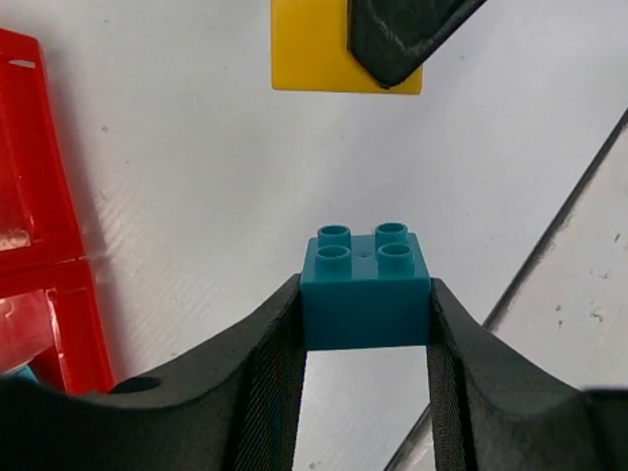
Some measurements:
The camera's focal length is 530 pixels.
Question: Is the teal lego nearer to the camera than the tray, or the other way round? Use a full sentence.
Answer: In the comparison between the tray and the teal lego, the closer to the camera is the teal lego.

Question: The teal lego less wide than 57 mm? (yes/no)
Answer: yes

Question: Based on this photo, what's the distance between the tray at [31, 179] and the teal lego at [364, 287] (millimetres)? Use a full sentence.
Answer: The tray and the teal lego are 229 mm apart.

